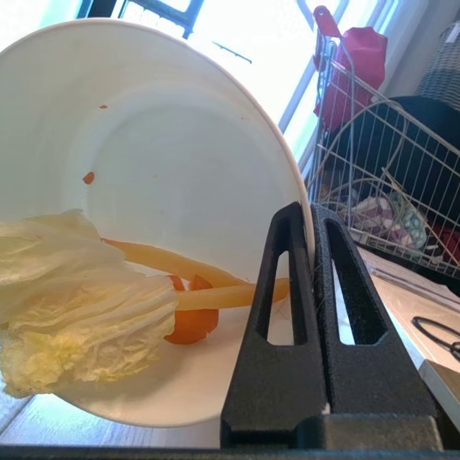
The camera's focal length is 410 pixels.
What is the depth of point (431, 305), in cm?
73.2
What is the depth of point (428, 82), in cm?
107.4
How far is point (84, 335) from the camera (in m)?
0.143
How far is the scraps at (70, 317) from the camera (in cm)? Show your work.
Real size ≈ 6.0 cm
Opposite edges: (51, 215), (83, 380)
Apparent size = √((83 − 51)² + (380 − 215)²) = 168 px
Depth = focal length × real size / apparent size = 410 × 6.0 / 168 = 14.6 cm
